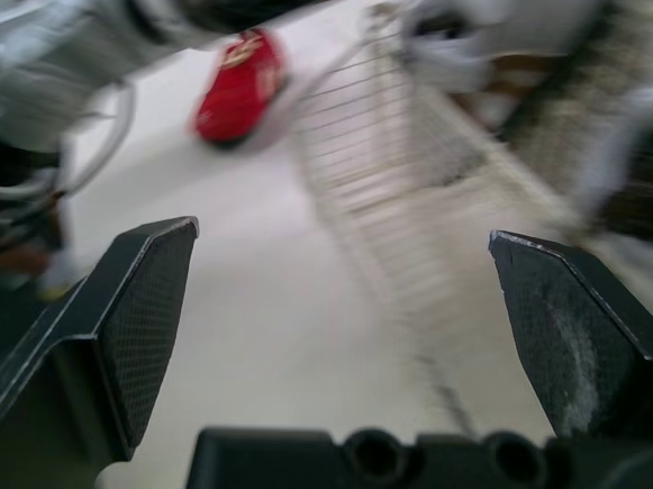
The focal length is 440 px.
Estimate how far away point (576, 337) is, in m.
0.070
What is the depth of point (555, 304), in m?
0.075
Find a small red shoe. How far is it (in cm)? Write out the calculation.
Pixel: (250, 79)
Opposite edges: (217, 73), (266, 106)
Size in the image = √((266 - 217)² + (106 - 73)²) = 59 px
True size ≈ 6.2 cm
Distance = focal length × true size / size in the image = 440 × 6.2 / 59 = 46.2 cm
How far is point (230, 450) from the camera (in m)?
0.043
